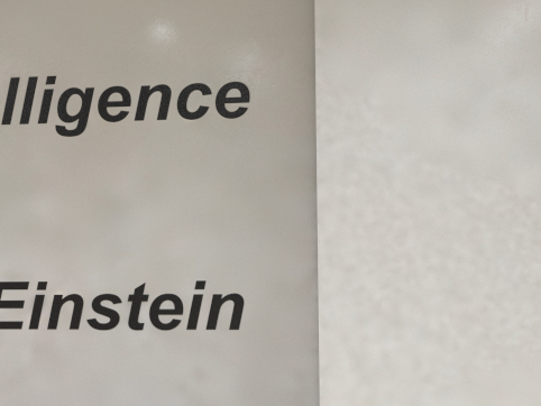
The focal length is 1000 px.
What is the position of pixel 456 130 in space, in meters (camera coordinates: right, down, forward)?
(0.91, -0.35, 5.02)

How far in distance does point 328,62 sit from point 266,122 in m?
0.95

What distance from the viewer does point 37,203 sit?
19.7 ft

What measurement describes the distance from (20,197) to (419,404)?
8.85 ft

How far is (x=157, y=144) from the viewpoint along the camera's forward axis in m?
5.97

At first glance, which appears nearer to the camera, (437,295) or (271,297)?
(437,295)

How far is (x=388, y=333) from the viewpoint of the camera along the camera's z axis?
16.3 feet

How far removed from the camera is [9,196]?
6.02 metres

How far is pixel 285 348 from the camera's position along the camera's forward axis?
19.2 ft

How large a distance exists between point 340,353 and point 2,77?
8.97 feet

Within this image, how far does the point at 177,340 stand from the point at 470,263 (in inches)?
73.2

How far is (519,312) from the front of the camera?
495cm

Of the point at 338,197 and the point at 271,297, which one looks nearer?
the point at 338,197

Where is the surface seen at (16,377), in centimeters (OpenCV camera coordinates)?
(-155, 107, 595)

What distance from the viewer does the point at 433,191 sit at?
16.4 ft

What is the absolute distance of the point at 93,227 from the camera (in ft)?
19.6

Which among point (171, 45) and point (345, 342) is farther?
point (171, 45)

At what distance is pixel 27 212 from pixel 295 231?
1.64 m

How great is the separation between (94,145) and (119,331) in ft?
3.74

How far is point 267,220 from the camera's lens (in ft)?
19.4

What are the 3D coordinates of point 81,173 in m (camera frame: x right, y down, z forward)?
(-1.15, -0.18, 5.99)
